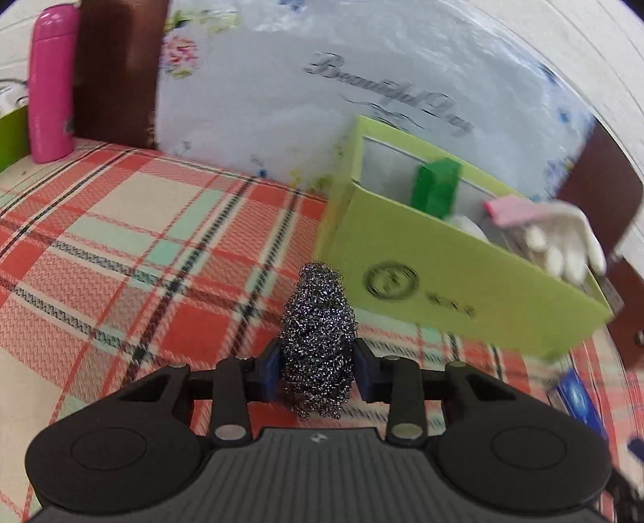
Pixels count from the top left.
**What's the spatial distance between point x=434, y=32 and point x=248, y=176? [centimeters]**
24.3

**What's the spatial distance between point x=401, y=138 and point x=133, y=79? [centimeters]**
30.3

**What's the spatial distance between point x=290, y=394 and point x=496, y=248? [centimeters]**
14.1

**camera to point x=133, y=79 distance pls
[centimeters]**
23.6

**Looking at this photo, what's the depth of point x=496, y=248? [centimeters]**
15.5

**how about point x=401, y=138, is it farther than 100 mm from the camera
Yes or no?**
Yes.

